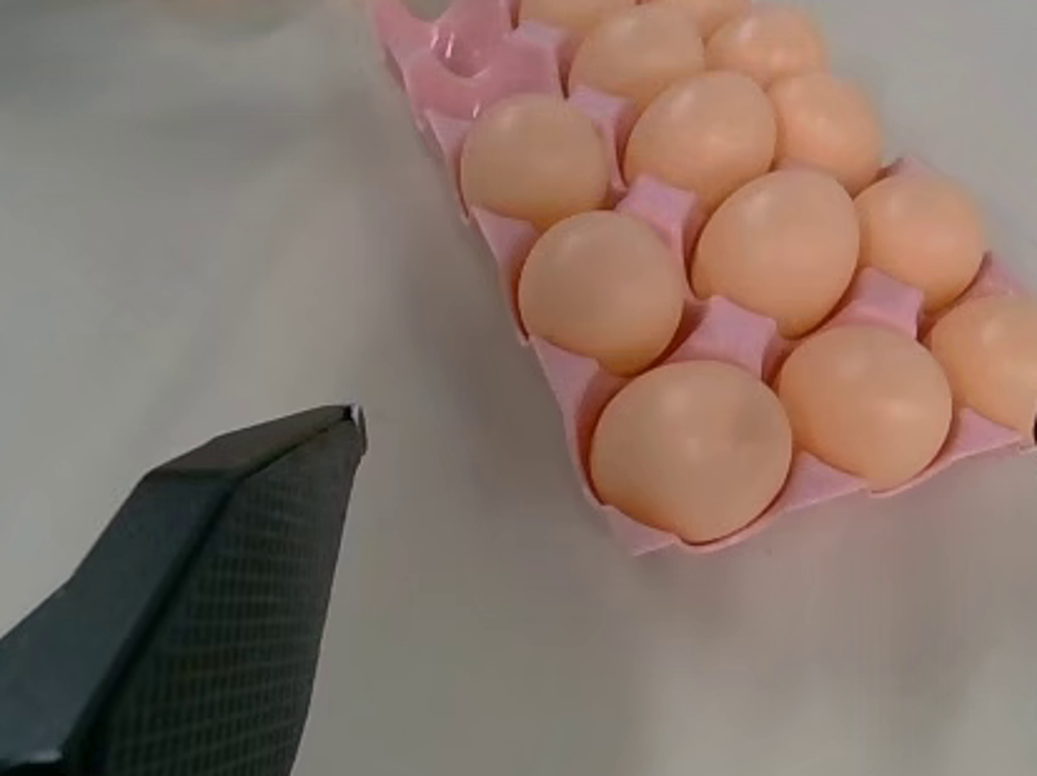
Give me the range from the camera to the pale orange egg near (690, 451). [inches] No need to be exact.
8
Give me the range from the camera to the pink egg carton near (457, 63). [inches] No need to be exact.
13
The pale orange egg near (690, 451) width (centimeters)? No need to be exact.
4
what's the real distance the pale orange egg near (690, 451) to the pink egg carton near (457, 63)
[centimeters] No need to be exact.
18
